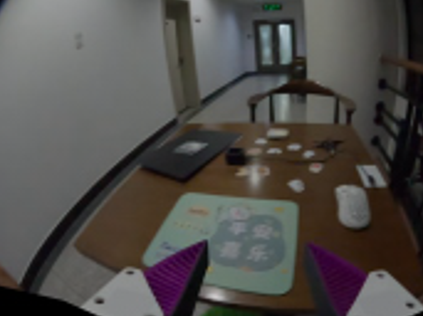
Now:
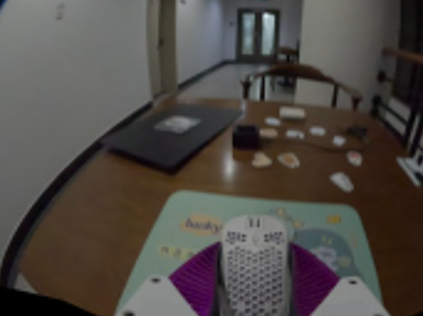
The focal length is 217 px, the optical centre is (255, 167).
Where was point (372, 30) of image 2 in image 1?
[368, 40]
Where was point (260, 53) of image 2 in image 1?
[280, 63]
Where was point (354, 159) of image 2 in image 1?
[315, 168]
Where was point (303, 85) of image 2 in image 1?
[311, 98]
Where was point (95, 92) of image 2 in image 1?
[122, 112]
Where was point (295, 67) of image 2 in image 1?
[299, 84]
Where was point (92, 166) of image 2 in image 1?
[130, 179]
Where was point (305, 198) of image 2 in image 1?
[264, 196]
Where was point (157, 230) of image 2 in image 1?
[171, 214]
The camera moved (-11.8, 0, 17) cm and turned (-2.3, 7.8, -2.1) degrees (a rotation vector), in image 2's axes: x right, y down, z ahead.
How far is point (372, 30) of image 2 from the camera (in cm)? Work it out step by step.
Match in image 1: (368, 40)
Lens distortion: too large to triangulate
Estimated depth ~ 109.3 cm
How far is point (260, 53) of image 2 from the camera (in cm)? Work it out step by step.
Match in image 1: (280, 63)
Lens distortion: too large to triangulate
Estimated depth ~ 609.4 cm
